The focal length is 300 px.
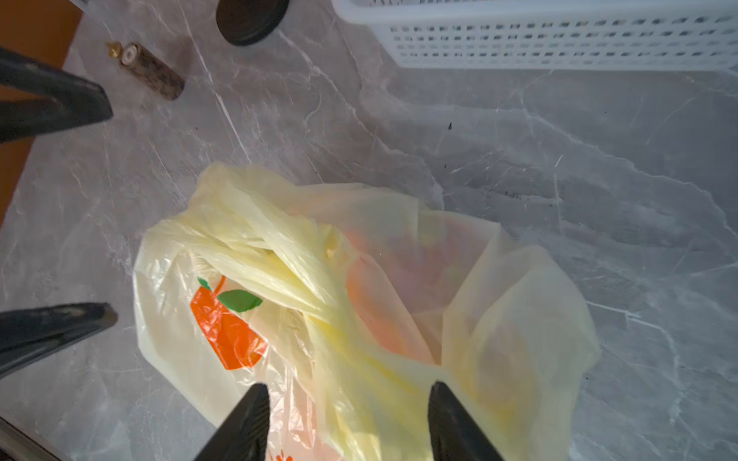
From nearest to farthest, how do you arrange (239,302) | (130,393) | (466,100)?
(239,302)
(466,100)
(130,393)

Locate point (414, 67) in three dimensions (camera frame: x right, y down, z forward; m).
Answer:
(0.047, -0.163, 0.321)

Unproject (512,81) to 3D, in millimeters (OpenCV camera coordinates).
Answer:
(139, -137, 302)

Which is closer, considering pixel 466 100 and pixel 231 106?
pixel 466 100

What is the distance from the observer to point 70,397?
14.39 inches

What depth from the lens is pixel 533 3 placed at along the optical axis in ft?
0.654

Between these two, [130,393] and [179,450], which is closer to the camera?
[179,450]

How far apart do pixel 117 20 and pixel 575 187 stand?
2.478 feet

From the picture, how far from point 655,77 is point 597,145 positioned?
72 mm

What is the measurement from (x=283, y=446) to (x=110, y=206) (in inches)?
17.64

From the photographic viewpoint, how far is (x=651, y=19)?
0.676 ft

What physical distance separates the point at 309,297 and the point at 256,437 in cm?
6.3

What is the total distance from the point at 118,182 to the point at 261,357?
1.401 feet

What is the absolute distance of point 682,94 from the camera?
26.4cm

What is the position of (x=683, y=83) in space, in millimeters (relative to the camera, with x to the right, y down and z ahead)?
(259, -114, 266)

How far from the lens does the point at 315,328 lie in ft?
0.450

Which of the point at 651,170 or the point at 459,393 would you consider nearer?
the point at 459,393

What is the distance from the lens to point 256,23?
1.286 ft

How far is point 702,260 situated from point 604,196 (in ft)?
0.238

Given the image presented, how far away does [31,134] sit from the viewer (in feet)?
0.343

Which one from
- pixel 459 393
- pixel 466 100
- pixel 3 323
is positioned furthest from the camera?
pixel 466 100

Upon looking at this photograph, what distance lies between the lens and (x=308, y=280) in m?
0.139

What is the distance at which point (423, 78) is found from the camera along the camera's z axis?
0.327m
